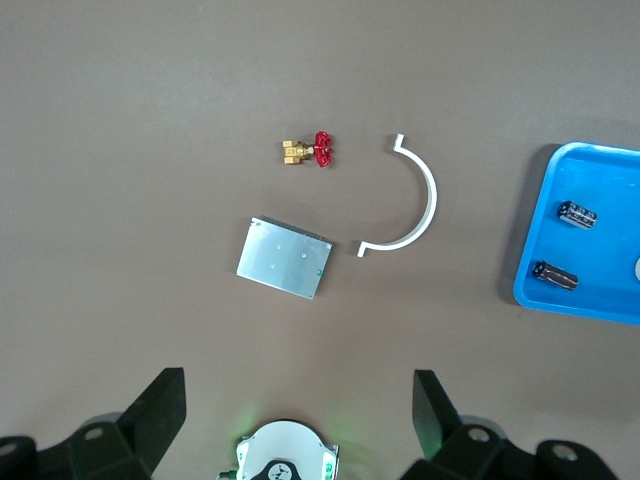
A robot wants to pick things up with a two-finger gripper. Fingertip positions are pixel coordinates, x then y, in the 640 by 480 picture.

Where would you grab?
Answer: [[308, 149], [336, 149]]

